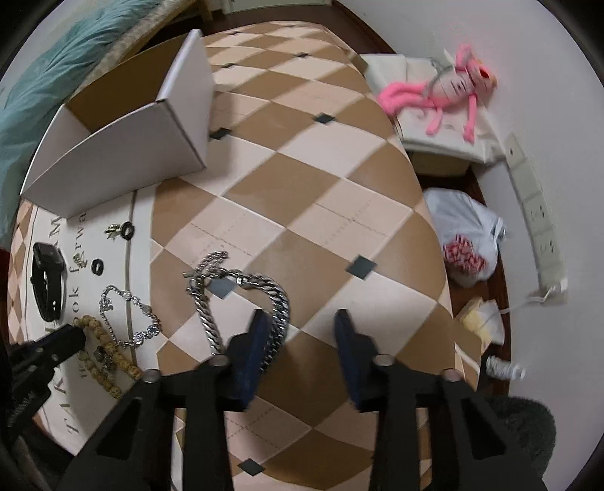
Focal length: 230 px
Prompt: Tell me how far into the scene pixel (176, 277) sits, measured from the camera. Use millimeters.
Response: 134 mm

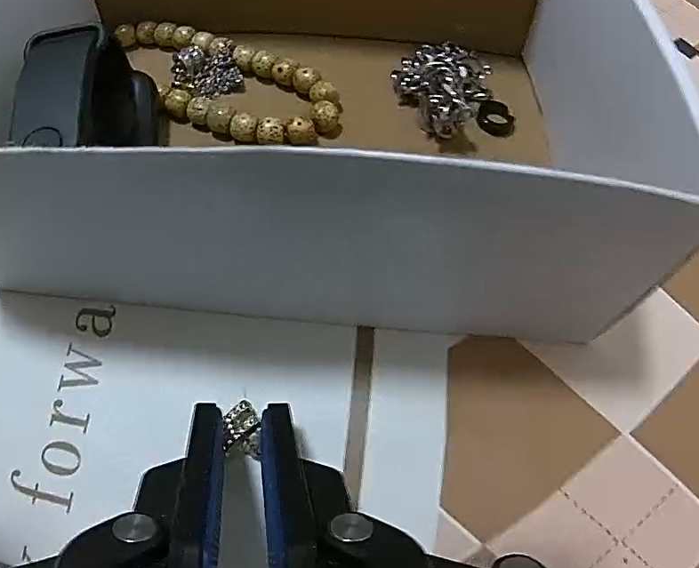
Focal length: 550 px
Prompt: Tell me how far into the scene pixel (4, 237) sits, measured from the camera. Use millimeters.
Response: 110 mm

